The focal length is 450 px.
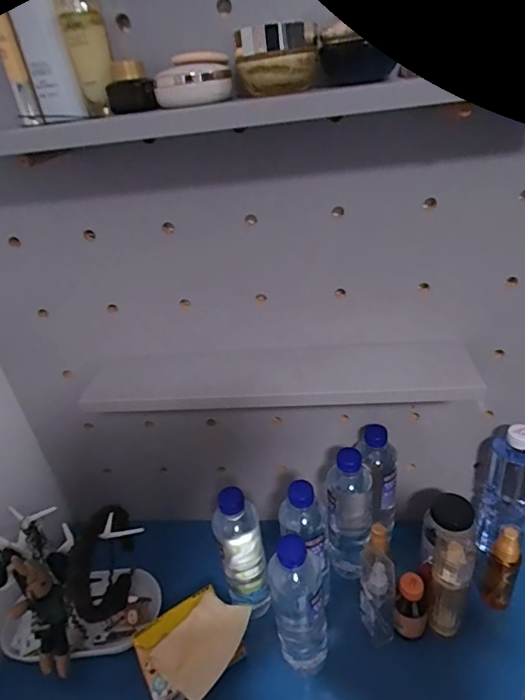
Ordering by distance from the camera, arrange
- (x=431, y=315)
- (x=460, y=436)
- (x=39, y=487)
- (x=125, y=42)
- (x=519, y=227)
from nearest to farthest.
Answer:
1. (x=125, y=42)
2. (x=519, y=227)
3. (x=431, y=315)
4. (x=460, y=436)
5. (x=39, y=487)

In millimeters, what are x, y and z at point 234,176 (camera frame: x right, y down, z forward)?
(-33, -202, 520)

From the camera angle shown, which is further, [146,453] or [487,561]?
[146,453]

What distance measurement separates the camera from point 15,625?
66.4 centimetres

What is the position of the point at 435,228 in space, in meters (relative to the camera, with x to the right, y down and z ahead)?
(0.199, -0.139, 0.513)

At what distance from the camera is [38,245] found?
59.2cm

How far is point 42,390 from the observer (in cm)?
72.6

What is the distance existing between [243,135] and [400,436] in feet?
1.566

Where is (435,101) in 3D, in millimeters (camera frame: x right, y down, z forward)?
(162, -233, 418)

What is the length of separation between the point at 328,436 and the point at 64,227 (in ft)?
1.578

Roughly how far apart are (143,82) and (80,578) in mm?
565

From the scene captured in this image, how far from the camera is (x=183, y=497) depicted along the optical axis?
795 mm

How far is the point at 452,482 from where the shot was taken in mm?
719

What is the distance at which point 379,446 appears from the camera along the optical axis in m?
0.626

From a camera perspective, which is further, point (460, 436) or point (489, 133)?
point (460, 436)

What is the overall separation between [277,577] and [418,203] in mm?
452

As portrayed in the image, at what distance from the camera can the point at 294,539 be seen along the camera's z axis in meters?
0.493

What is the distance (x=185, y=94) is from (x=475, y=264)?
0.374 m

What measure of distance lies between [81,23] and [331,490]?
1.965ft

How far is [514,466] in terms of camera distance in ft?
1.990

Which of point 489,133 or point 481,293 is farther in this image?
point 481,293

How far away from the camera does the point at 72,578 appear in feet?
1.804

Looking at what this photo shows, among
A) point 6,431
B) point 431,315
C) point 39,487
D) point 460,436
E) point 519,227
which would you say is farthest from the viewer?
point 39,487
